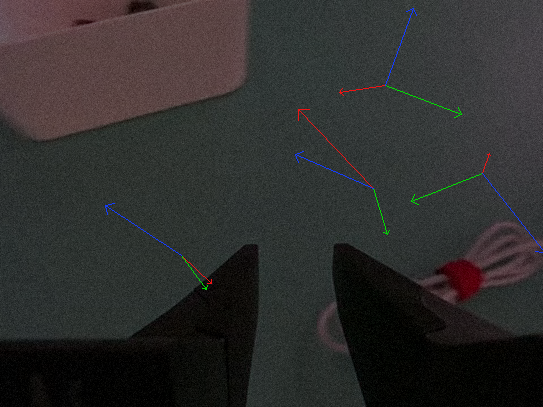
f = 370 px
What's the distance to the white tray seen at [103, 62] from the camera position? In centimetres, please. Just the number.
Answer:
22.6
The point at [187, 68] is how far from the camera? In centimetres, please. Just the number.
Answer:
25.0
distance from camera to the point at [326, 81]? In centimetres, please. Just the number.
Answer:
28.9
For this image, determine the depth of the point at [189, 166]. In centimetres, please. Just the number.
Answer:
25.2
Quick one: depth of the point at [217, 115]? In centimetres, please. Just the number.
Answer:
27.5
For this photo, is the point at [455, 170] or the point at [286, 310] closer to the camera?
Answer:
point at [286, 310]
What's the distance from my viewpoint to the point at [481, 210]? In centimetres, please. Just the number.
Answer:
22.3
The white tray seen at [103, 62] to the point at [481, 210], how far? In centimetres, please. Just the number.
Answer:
24.9
